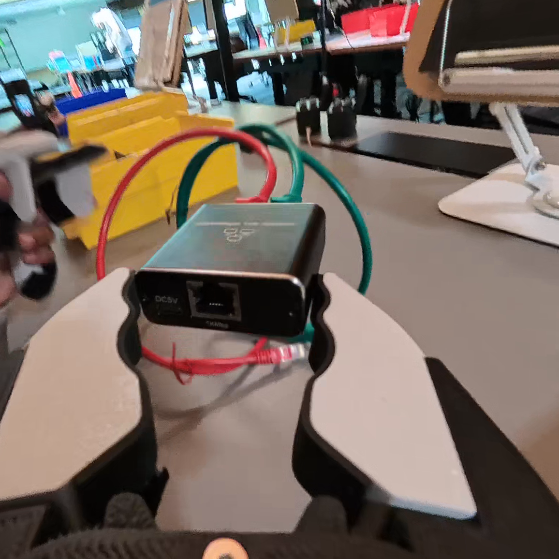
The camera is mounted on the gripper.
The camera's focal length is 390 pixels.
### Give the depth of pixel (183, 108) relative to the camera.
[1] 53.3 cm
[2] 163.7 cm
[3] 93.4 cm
3

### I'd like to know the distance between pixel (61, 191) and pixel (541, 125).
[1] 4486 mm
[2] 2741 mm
2

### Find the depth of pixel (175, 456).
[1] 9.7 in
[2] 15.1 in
1

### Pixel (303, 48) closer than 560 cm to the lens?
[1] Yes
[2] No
1

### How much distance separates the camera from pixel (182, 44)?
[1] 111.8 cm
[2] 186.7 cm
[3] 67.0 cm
1

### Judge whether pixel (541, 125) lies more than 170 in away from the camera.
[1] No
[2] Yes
1

